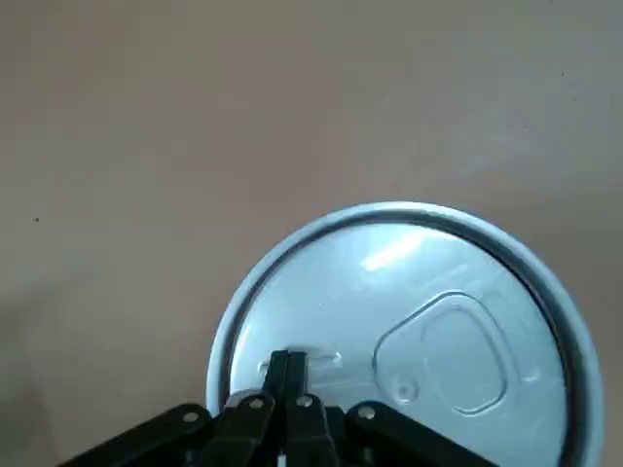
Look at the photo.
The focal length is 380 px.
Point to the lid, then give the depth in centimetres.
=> (414, 320), 15.9 centimetres
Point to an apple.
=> no apple visible
